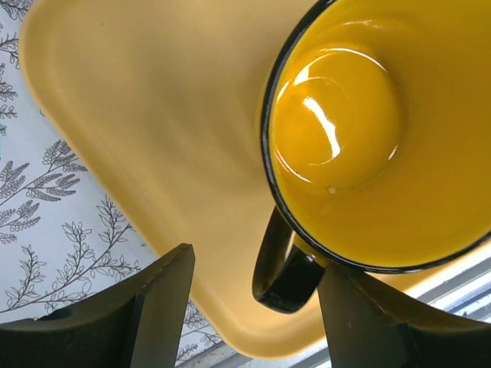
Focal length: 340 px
State the distance between the gripper fingertips and the yellow cup. (Unit: centimetres) Answer: 9 centimetres.
